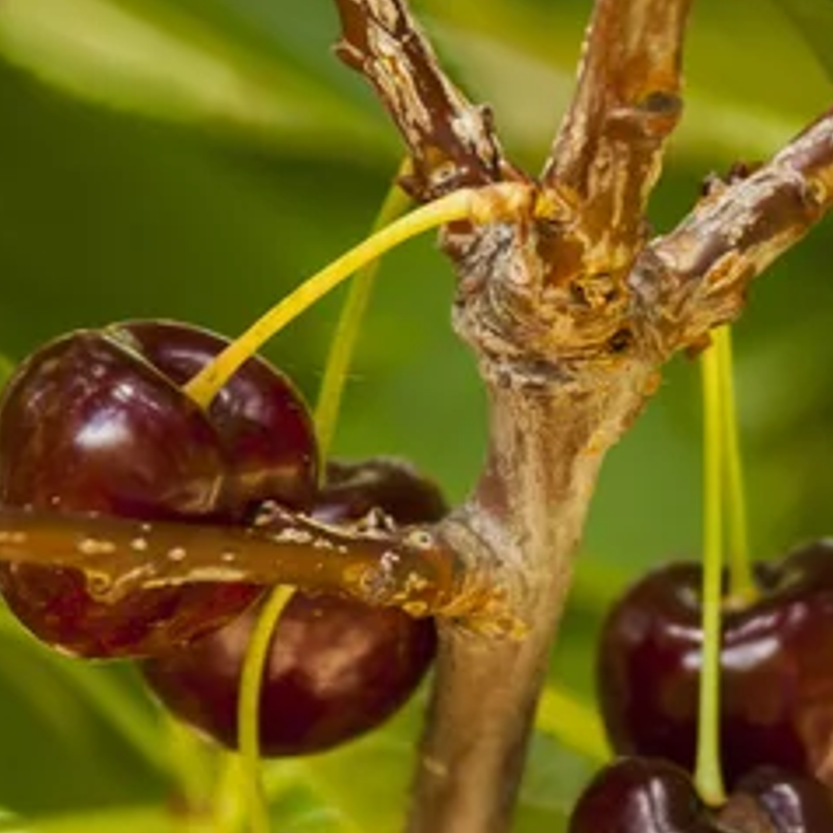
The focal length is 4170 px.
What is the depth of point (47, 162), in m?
0.450
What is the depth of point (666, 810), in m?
0.327
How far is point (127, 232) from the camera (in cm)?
44.4
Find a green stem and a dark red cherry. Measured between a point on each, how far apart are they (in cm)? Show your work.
Green stem: at (712, 582), depth ≈ 33.7 cm
Dark red cherry: at (138, 470), depth ≈ 28.9 cm
Offset in the image plane ≈ 4.5 cm
Depth offset = 33.7 - 28.9 = 4.8 cm
Total distance = √(offset in the image plane² + depth offset²) = √(4.5² + 4.8²) = 6.6 cm
